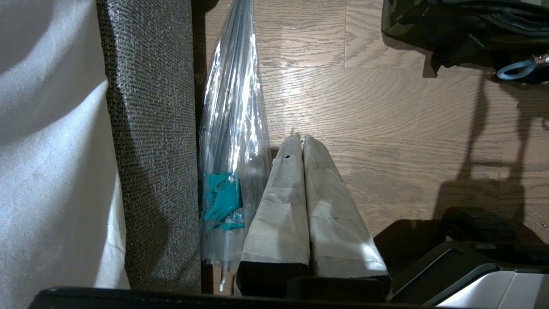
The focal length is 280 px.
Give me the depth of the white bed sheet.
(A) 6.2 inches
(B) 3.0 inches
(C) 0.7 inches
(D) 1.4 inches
(A)
